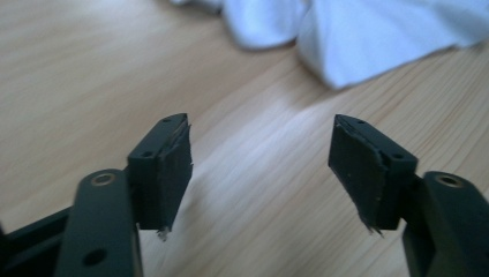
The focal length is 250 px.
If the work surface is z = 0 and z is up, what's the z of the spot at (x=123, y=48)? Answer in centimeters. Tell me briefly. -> Its height is 0.0 cm.
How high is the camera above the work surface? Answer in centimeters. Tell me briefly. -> The camera is at 13.1 cm.
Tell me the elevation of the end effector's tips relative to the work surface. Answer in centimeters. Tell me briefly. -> The tips are 3.0 cm up.
